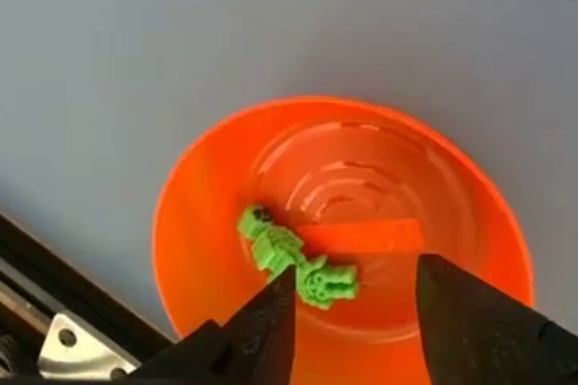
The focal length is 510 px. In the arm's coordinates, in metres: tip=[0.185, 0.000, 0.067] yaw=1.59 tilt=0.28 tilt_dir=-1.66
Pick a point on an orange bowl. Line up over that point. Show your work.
Orange bowl: at (479, 244)
Spot straight below the gripper: (387, 179)
Offset right in the image ≈ 0.034 m
Offset up in the image ≈ -0.019 m
Image right, in the arm's axes = (cos(yaw), sin(yaw)) = (cos(1.59), sin(1.59)) = (-0.019, 1.000)
Image up, in the arm's axes = (-sin(yaw), cos(yaw)) = (-1.000, -0.019)
Move = offset right · image right + offset up · image up = 0.034 · (-0.019, 1.000) + (-0.019) · (-1.000, -0.019) = (0.018, 0.034) m
Target = tip + move = (0.185, 0.000) + (0.018, 0.034) = (0.203, 0.034) m
Length of the move = √(0.018² + 0.034²) = 0.038 m
Lined up before the move (within 0.02 m)? 0.038 ≥ 0.02, so no
